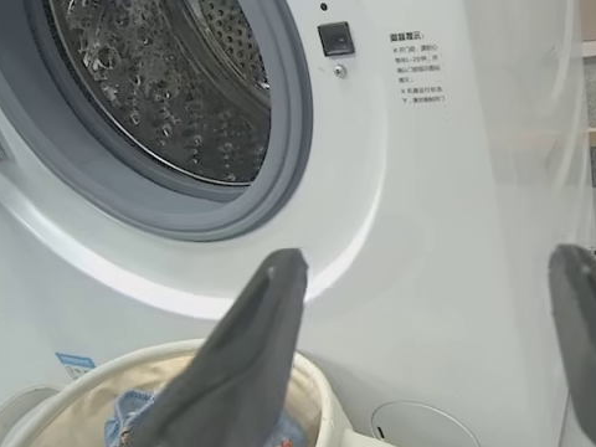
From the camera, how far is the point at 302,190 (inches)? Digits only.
20
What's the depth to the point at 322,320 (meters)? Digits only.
0.56
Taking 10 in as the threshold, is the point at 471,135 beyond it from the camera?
yes
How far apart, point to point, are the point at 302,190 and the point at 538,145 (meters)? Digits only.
0.21
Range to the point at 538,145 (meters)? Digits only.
0.51
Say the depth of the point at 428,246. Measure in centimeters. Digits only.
46
